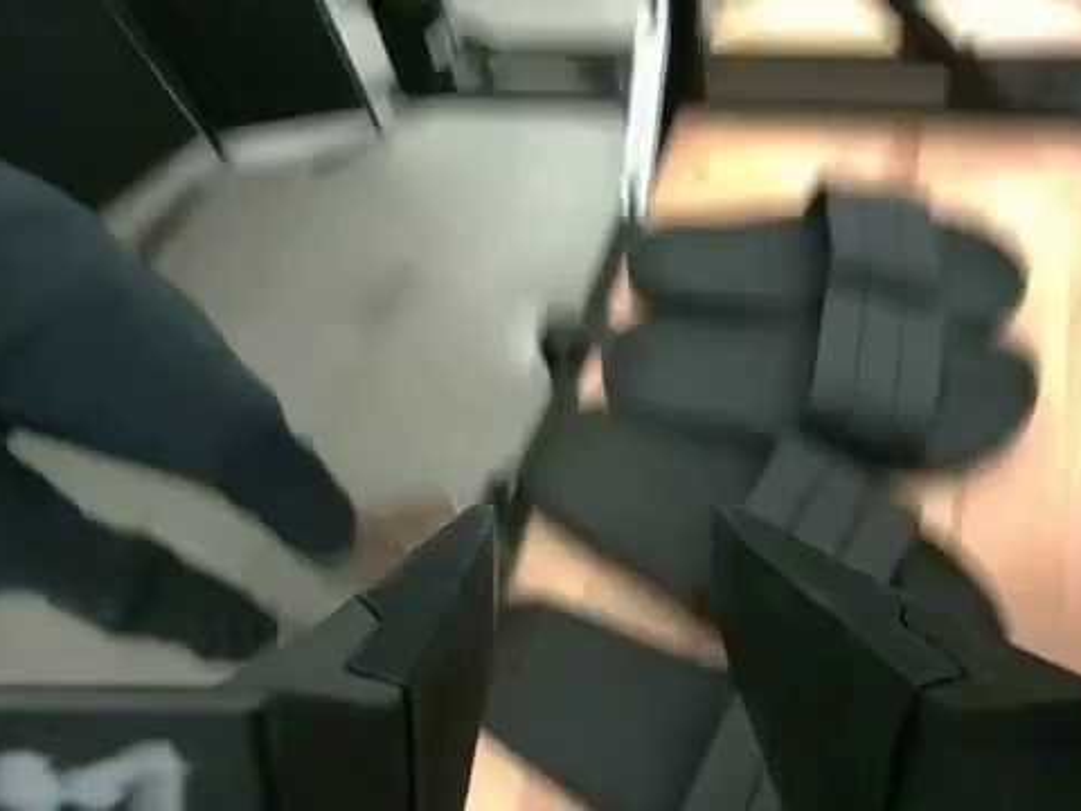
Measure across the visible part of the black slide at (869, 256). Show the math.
Real size: about 23.3 cm
Edges: (634, 245), (1016, 264)
Size in pixels = sqrt((1016 - 634)^2 + (264 - 245)^2) = 382 px
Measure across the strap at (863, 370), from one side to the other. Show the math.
Real size: about 6.4 cm
Edges: (817, 363), (939, 382)
Size in pixels = sqrt((939 - 817)^2 + (382 - 363)^2) = 123 px
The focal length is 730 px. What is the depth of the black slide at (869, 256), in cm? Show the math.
Distance = focal length * real size / size in pixels = 730 * 23.3 / 382 = 44.5 cm
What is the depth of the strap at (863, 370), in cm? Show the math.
Distance = focal length * real size / size in pixels = 730 * 6.4 / 123 = 38.0 cm
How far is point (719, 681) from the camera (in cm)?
36.2
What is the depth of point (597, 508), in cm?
41.0
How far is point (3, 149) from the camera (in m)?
1.474
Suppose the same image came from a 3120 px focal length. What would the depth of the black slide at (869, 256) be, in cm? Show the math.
Distance = focal length * real size / size in pixels = 3120 * 23.3 / 382 = 190.3 cm
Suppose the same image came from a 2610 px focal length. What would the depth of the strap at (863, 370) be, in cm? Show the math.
Distance = focal length * real size / size in pixels = 2610 * 6.4 / 123 = 135.8 cm
